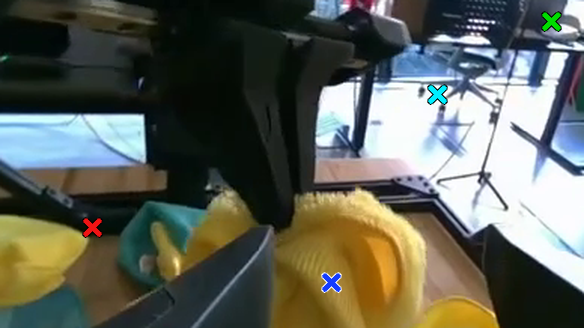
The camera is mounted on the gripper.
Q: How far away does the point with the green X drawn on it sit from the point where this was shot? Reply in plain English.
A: The distance from the camera to the point with the green X drawn on it comes out to 291.1 cm.
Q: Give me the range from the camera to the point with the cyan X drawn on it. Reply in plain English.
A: The point with the cyan X drawn on it has a depth from the camera of 405.2 cm.
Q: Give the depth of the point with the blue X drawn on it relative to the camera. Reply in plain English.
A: The distance from the camera to the point with the blue X drawn on it comes out to 17.0 cm.
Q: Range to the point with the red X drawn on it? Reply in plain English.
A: From the lens, the point with the red X drawn on it is about 64.4 cm away.
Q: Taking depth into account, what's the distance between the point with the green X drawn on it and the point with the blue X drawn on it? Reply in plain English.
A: The distance separating the point with the green X drawn on it and the point with the blue X drawn on it is roughly 331.7 cm.
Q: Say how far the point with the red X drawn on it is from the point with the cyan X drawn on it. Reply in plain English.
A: The 3D distance between the point with the red X drawn on it and the point with the cyan X drawn on it comes to 377.8 cm.
